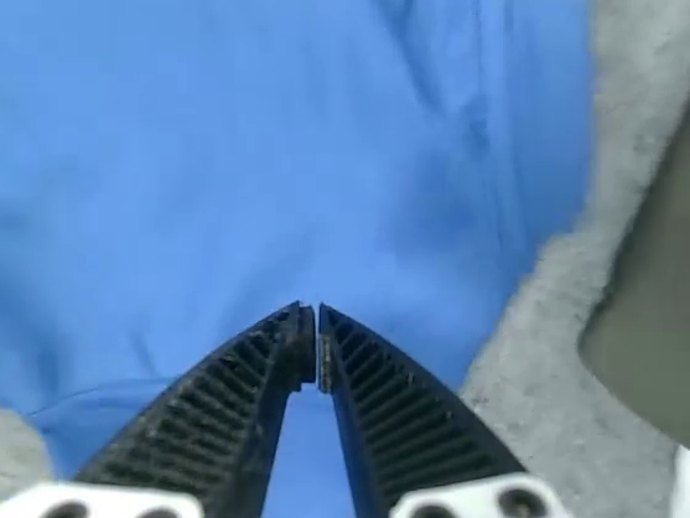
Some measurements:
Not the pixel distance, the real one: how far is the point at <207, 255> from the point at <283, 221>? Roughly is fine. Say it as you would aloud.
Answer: Three centimetres
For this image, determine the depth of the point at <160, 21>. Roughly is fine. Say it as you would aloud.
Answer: Fourteen centimetres
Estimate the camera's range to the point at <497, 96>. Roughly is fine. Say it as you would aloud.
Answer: Fifteen centimetres
